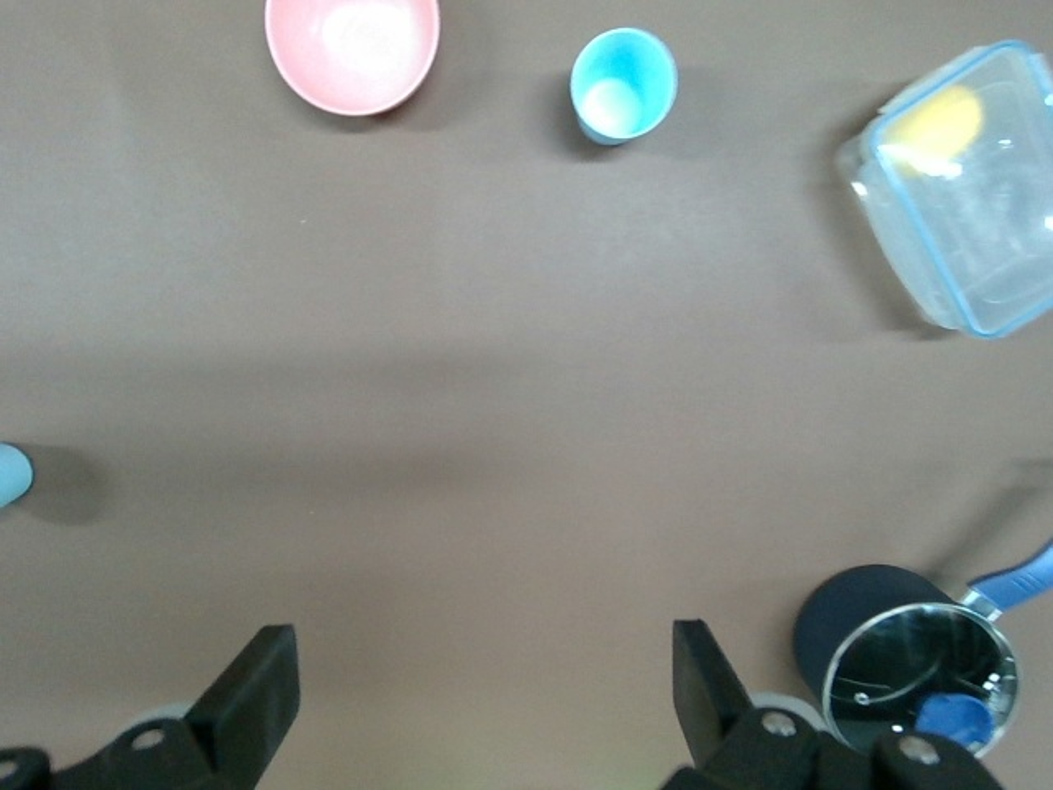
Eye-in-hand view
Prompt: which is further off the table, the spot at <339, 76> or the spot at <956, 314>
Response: It's the spot at <956, 314>.

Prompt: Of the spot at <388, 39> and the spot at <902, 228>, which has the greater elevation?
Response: The spot at <902, 228> is higher.

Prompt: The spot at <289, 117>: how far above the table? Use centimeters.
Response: It's 0.0cm up.

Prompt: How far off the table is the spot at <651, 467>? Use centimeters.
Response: Its height is 0.0cm.

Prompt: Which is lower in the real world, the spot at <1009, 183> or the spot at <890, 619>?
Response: It's the spot at <1009, 183>.

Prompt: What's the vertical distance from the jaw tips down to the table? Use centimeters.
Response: The drop is 43.6cm.

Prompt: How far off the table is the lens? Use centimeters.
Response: It's 58.5cm up.

